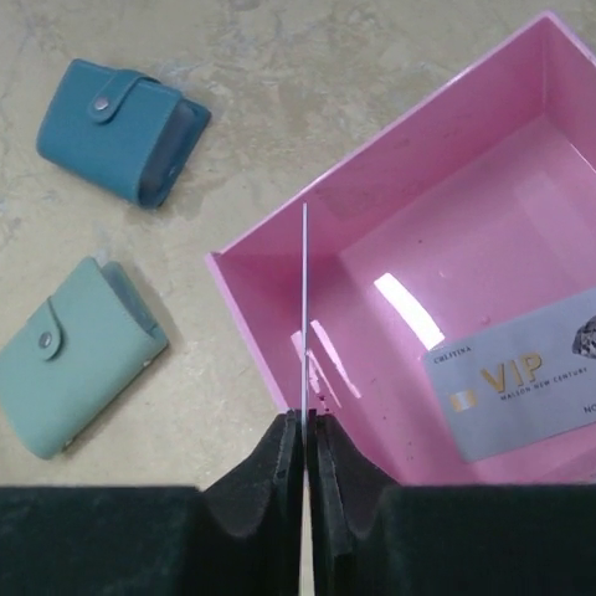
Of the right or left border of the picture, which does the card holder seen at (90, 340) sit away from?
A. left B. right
B. right

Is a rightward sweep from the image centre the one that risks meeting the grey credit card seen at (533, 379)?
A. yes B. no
A. yes

